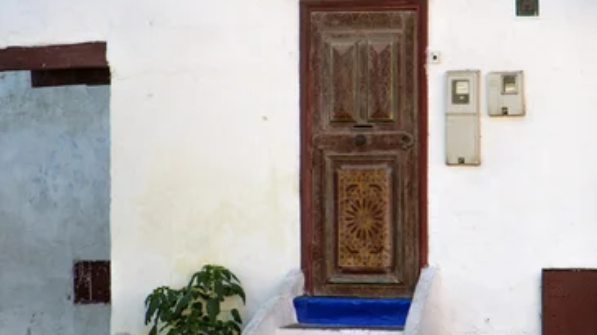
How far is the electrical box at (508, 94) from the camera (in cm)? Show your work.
Edges: (505, 71), (505, 117)
Physical span ≈ 30.9 cm
Apparent span = 117 - 71 = 46 px
Focal length ≈ 1930 px
Depth = focal length · physical span / apparent span = 1930 · 30.9 / 46 = 1296.5 cm
